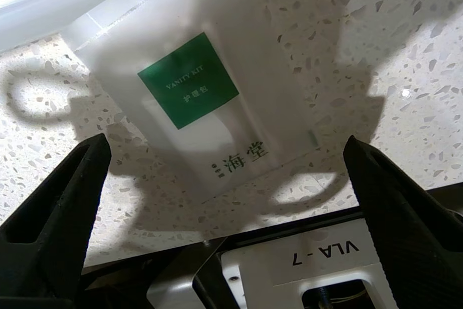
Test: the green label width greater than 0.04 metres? No.
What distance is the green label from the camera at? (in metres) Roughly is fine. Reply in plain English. Depth: 0.13 metres.
